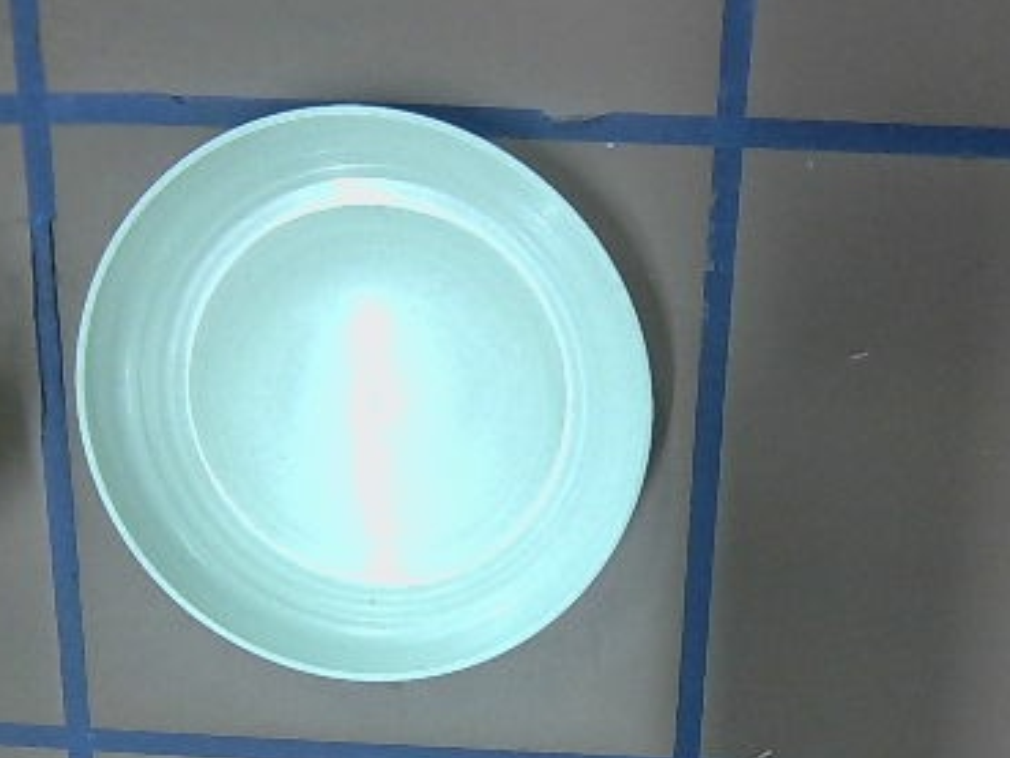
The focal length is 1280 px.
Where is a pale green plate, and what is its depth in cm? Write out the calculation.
Location: (368, 365)
Opposite edges: (78, 394), (650, 394)
Size in the image = 650 - 78 = 572 px
Physical size ≈ 19.6 cm
Distance = focal length · physical size / size in the image = 1280 · 19.6 / 572 = 43.9 cm
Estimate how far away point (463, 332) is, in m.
0.445
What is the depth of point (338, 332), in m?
0.447
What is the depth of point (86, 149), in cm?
44.0
